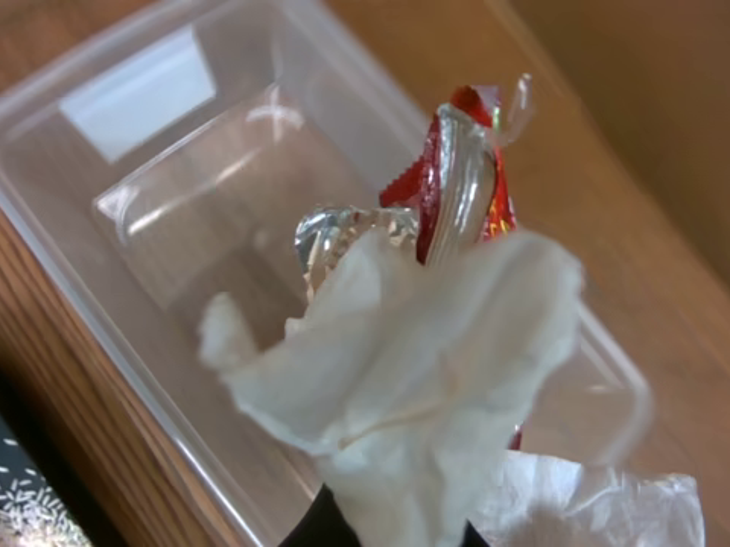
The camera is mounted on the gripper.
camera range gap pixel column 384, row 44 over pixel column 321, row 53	7 cm
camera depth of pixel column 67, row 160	28 cm
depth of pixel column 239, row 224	33 cm
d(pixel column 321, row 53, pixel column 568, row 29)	19 cm
